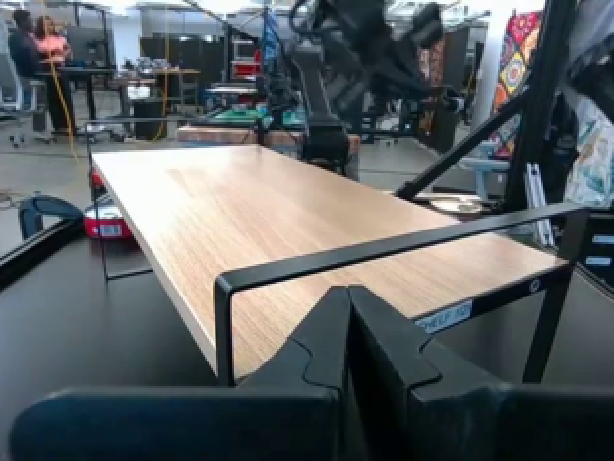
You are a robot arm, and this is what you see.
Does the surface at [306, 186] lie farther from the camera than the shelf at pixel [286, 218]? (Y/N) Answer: Y.
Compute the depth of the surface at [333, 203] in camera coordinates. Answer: 31 cm.
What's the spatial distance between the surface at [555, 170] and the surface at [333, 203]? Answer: 59 cm.
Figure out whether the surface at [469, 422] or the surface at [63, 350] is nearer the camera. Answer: The surface at [469, 422].
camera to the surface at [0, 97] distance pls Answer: 443 cm.
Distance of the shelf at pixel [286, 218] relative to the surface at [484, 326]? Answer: 27 cm.
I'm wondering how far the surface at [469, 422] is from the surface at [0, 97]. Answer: 566 cm.
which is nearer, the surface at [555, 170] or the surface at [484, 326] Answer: The surface at [484, 326].
